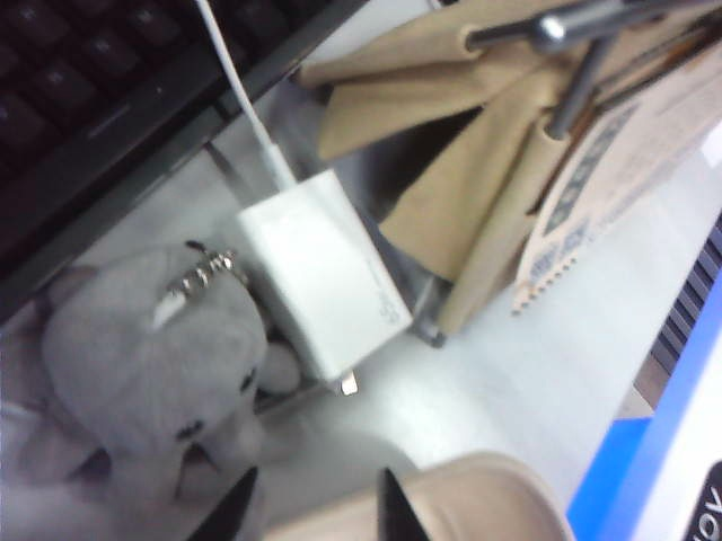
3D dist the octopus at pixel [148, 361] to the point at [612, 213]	208 mm
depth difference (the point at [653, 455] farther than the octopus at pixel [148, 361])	162 mm
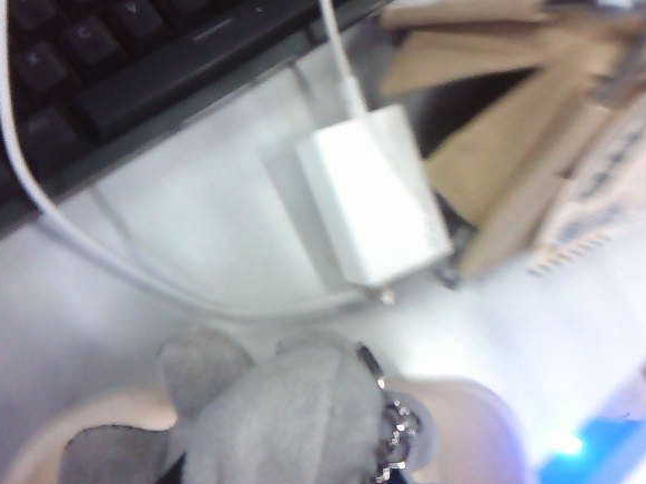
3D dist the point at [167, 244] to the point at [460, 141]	125 mm
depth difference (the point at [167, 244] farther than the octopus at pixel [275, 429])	127 mm
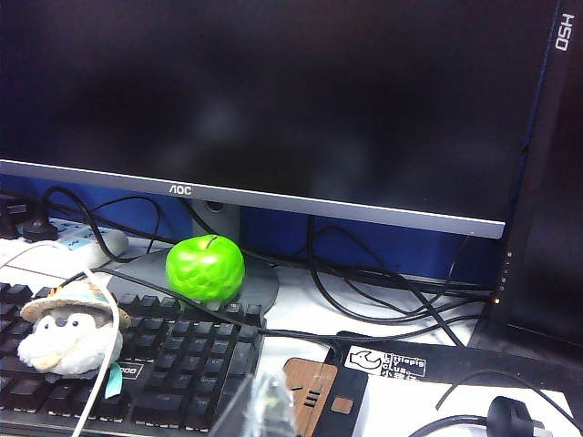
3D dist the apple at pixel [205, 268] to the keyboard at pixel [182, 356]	96 mm
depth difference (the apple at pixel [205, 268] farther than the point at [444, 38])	71 mm
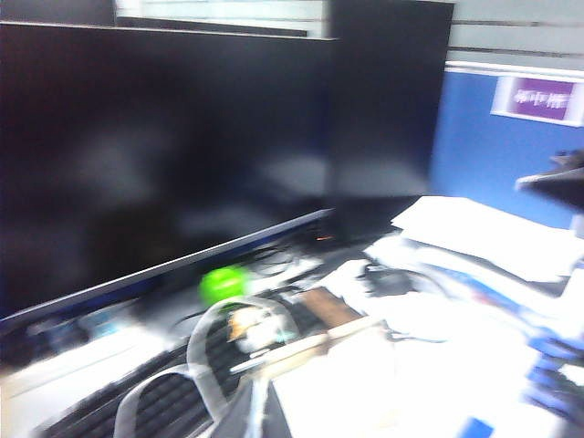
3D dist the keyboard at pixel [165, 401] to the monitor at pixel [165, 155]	346 mm
